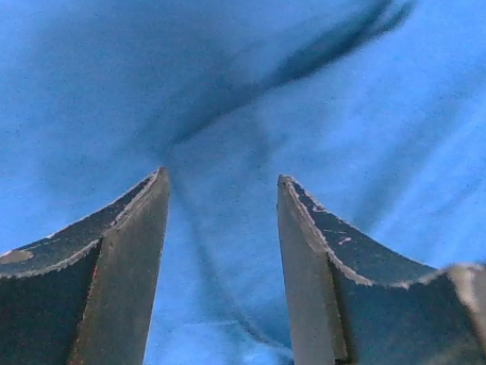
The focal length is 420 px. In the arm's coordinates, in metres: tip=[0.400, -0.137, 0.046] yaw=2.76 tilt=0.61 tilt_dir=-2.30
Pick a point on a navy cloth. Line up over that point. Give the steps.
Navy cloth: pixel (364, 37)
Spot straight below the gripper: (208, 153)
Error right in the image ~ 0.067 m
Error up in the image ~ 0.047 m
Image right, in the arm's axes = (cos(yaw), sin(yaw)) = (cos(2.76), sin(2.76)) = (-0.928, 0.372)
Image up, in the arm's axes = (-sin(yaw), cos(yaw)) = (-0.372, -0.928)
Move = error right * image right + error up * image up = 0.067 * (-0.928, 0.372) + 0.047 * (-0.372, -0.928) = (-0.080, -0.019) m
New position = tip + move = (0.400, -0.137) + (-0.080, -0.019) = (0.320, -0.156) m
Length of the move = sqrt((-0.080)**2 + (-0.019)**2) = 0.082 m
Lined up before the move (within 0.02 m)? 0.082 >= 0.02, so no
